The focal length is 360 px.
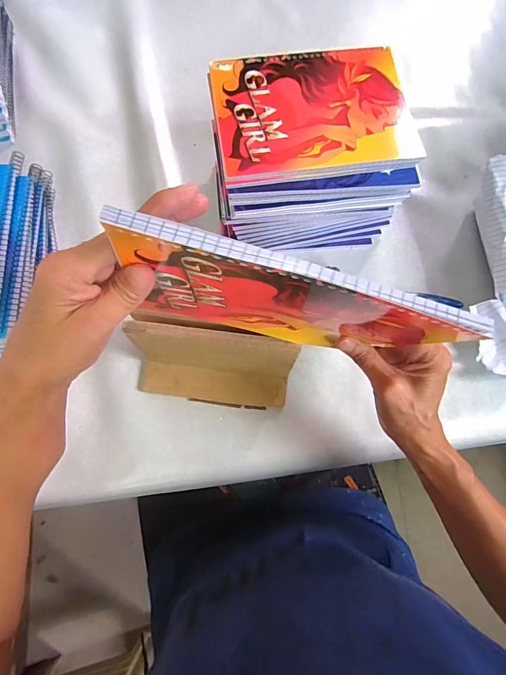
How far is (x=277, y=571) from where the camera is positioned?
1.042 feet

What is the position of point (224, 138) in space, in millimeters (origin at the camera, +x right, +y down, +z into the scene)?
(-28, -196, 350)

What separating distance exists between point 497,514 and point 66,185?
0.604m

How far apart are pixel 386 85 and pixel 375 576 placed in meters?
0.464

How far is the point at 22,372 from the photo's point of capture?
0.202 metres

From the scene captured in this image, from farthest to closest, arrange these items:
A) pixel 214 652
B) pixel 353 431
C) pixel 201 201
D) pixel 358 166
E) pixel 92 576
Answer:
pixel 92 576 → pixel 353 431 → pixel 358 166 → pixel 214 652 → pixel 201 201

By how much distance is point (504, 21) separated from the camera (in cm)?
61.7

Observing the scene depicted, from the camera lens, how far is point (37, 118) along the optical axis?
1.690 ft

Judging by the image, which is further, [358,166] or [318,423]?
[318,423]

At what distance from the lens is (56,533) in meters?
1.068

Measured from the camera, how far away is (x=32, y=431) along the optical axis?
223mm

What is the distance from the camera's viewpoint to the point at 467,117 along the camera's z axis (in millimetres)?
535

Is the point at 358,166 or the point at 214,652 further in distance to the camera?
the point at 358,166

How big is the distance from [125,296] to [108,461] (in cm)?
24.4

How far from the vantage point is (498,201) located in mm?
399

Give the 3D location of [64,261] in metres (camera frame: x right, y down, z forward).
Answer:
(-0.098, -0.039, 0.185)

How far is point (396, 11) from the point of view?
62.9 centimetres

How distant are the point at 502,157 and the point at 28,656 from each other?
1568 mm

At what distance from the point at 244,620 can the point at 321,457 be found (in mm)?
174

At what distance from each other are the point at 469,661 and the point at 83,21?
88.9 centimetres

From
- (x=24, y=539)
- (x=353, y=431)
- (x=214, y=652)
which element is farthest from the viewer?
(x=353, y=431)

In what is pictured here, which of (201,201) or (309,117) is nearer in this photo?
(201,201)

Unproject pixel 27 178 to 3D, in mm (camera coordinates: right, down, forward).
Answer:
(-262, -184, 414)
